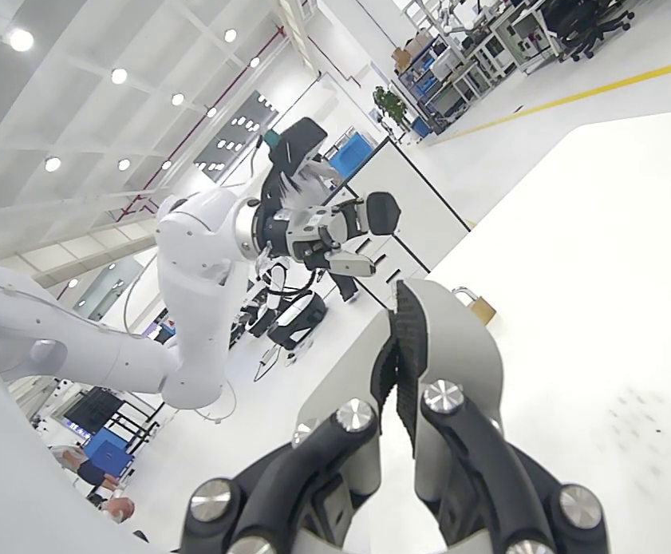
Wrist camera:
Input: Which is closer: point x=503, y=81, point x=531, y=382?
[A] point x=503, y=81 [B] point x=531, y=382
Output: B
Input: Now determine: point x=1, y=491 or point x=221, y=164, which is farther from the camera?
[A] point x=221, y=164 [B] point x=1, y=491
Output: A
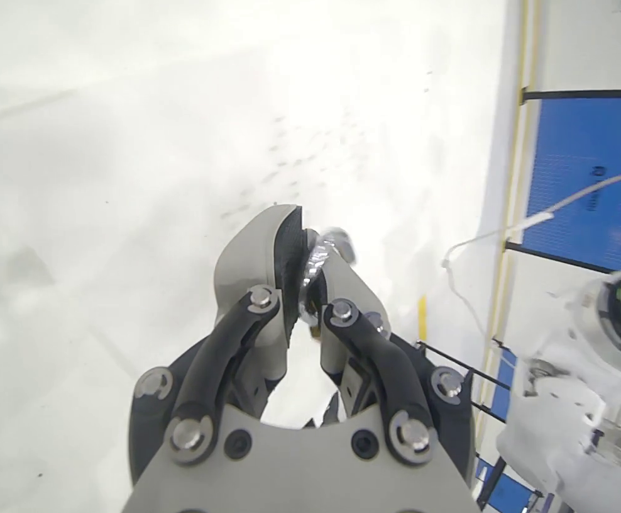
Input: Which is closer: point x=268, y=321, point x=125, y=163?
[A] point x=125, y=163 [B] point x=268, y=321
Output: B
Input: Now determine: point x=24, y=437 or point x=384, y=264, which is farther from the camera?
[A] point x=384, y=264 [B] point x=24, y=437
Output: A
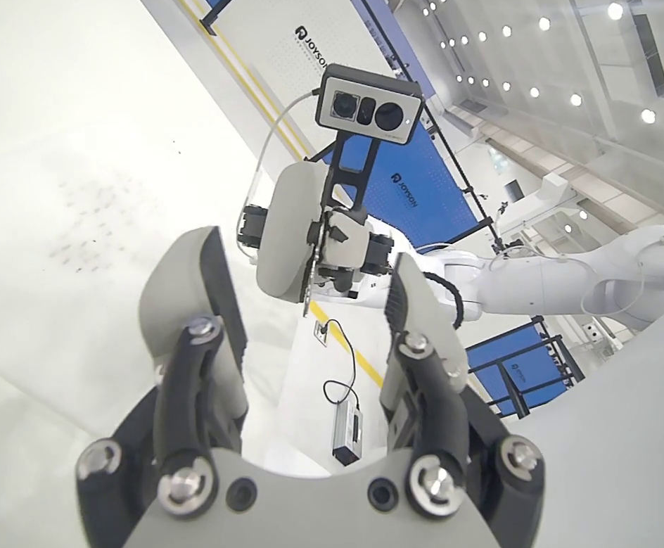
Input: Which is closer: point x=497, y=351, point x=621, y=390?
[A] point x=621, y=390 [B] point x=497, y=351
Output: A
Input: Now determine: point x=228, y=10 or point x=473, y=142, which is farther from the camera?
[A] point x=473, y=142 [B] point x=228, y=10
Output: A
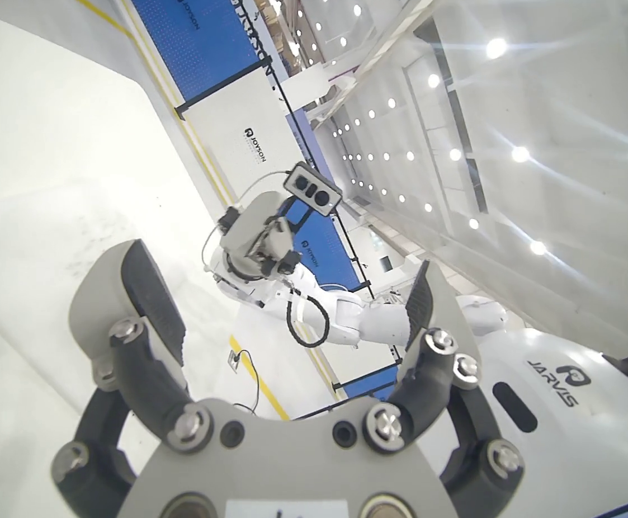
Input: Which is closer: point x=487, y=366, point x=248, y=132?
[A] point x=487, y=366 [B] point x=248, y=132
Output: A
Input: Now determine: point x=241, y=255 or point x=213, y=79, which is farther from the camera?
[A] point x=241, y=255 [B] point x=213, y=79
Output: B
